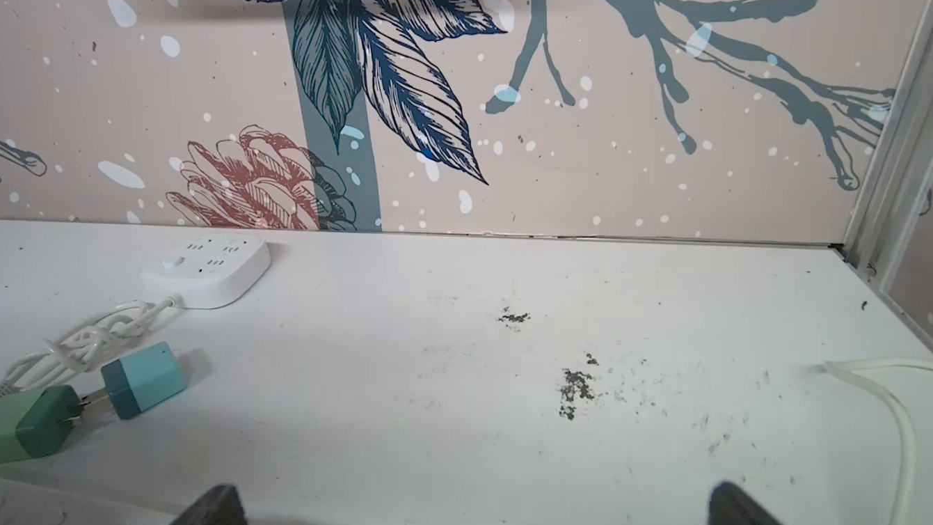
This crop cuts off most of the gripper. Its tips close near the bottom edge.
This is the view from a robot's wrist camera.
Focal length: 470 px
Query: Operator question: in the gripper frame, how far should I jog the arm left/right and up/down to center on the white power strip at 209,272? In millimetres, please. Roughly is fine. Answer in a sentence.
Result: It's 253 mm left and 146 mm down in the gripper's frame.
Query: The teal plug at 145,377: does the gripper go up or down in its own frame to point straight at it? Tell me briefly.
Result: You'd move down.
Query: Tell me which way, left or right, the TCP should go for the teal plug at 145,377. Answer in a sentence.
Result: To center on the teal plug at 145,377, the arm must translate left.
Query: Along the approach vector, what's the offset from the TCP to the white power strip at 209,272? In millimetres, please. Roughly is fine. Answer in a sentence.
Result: Projected onto the approach axis, the distance from the fingertips to the white power strip at 209,272 comes to 333 mm.
